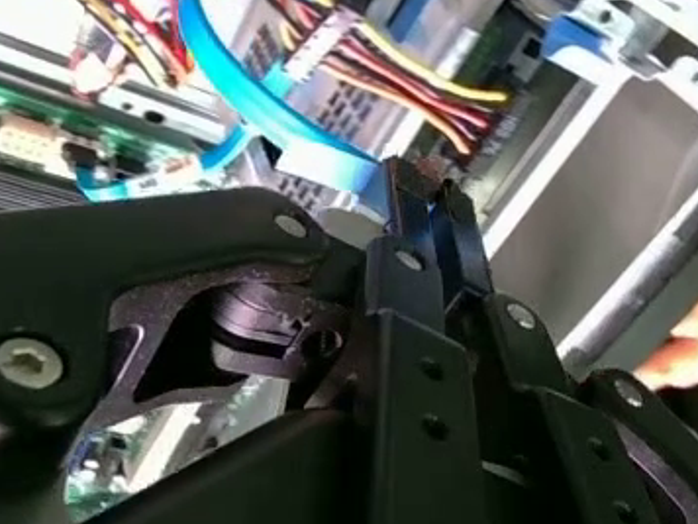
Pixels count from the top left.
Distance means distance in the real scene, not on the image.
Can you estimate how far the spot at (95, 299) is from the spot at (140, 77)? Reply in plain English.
I'd say 249 millimeters.
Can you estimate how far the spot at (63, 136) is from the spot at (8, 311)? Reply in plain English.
I'd say 244 millimeters.
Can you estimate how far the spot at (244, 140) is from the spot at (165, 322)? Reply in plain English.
I'd say 175 millimeters.
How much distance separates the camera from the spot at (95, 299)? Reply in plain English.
Close to 82 millimeters.
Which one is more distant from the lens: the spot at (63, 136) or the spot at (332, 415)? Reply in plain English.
The spot at (63, 136) sits farther back.
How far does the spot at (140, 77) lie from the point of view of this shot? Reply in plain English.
I'd say 311 millimeters.
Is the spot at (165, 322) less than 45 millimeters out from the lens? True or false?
False.
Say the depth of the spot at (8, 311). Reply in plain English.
The depth is 75 millimeters.
